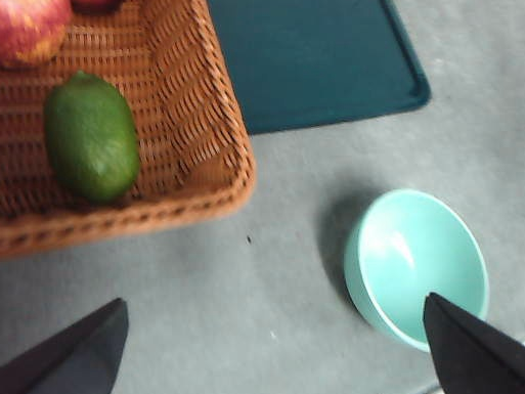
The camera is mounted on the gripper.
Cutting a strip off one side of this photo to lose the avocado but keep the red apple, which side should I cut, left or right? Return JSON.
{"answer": "right"}
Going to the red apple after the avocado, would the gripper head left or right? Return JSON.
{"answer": "left"}
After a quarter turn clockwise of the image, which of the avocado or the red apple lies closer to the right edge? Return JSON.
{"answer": "the red apple"}
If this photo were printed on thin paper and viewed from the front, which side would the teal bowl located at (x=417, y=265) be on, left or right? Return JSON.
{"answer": "right"}
